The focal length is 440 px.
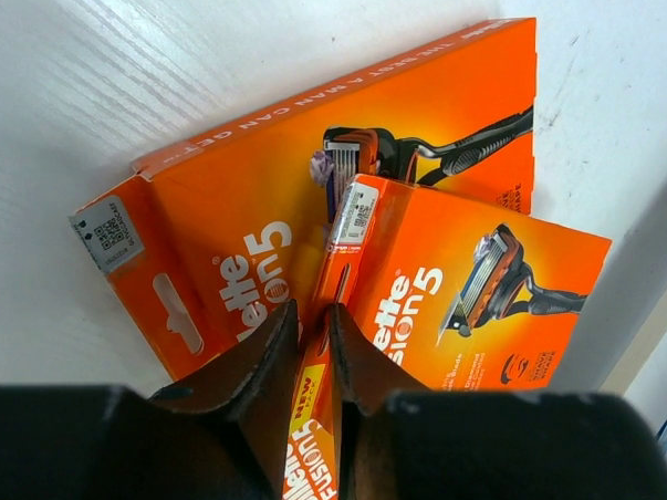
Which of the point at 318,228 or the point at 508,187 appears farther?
the point at 508,187

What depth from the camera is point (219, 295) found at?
0.147 metres

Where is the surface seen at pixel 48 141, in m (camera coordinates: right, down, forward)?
(-0.082, -0.031, 0.124)

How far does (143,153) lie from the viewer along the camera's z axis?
0.140 meters

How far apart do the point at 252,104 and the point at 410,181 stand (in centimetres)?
6.9

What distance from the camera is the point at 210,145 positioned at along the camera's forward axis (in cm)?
13.2

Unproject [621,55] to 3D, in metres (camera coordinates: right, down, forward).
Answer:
(0.183, -0.124, 0.278)

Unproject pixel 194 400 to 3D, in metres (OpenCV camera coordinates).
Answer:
(-0.022, 0.024, 0.067)

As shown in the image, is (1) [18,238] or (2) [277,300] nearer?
(1) [18,238]

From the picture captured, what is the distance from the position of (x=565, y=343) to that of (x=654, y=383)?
181mm

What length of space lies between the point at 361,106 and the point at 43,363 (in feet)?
0.459

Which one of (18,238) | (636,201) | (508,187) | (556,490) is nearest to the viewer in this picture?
(556,490)

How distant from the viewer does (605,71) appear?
10.84 inches

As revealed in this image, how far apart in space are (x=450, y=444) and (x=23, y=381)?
0.162 metres

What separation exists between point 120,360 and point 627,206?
15.52 inches

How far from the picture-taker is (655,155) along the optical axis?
0.360 meters

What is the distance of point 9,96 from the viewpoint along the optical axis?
0.116 m

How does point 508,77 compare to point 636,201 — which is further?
point 636,201

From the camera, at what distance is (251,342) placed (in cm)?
10.3

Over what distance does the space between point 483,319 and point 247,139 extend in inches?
5.26

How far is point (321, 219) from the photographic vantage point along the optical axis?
6.33 inches

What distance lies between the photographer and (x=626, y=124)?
314mm

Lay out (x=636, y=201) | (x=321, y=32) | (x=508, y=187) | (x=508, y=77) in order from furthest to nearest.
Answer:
1. (x=636, y=201)
2. (x=508, y=187)
3. (x=508, y=77)
4. (x=321, y=32)
